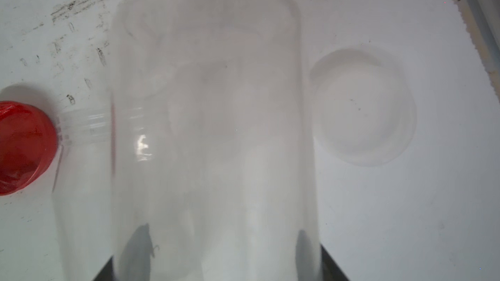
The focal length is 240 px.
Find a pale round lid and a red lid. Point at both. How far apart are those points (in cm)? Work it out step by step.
Pale round lid: at (364, 116), depth: about 17.5 cm
Red lid: at (11, 136), depth: about 17.9 cm
Offset in the image plane: about 26.7 cm
Depth offset = 17.9 - 17.5 = 0.4 cm
Straight-line distance = sqrt(offset in the image plane^2 + depth offset^2) = sqrt(26.7^2 + 0.4^2) = 26.7 cm
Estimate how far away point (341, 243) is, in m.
0.175
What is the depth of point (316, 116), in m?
0.177
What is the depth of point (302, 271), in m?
0.087
